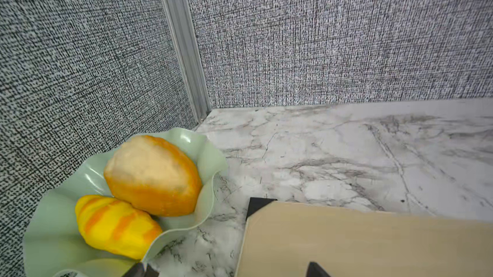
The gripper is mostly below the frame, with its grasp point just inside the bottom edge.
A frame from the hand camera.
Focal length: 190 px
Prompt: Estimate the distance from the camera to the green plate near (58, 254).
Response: The depth is 191 millimetres.

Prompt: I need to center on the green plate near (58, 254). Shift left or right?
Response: From what I can see, left.

